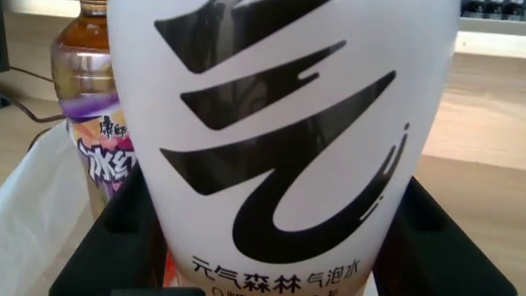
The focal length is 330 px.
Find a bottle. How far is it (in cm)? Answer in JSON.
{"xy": [279, 119], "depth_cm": 5.5}
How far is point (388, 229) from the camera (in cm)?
8.2
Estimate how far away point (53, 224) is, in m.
0.221
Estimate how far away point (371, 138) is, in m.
0.059
